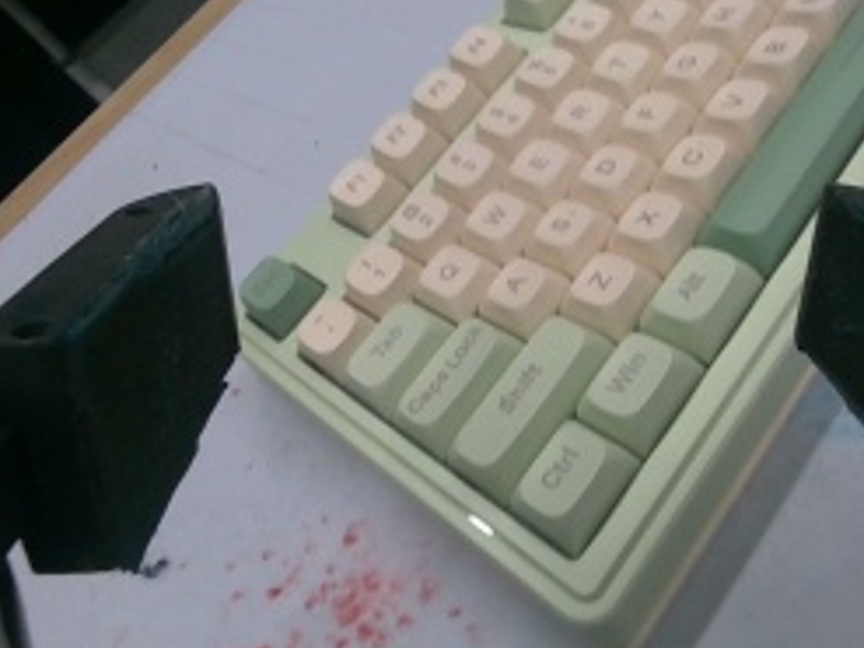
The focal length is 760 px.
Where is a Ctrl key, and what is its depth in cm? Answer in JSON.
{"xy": [575, 481], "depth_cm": 14.4}
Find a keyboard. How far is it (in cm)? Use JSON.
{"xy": [519, 313], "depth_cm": 17.3}
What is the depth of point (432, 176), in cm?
21.7
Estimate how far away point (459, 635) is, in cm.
16.6
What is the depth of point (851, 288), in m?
0.094
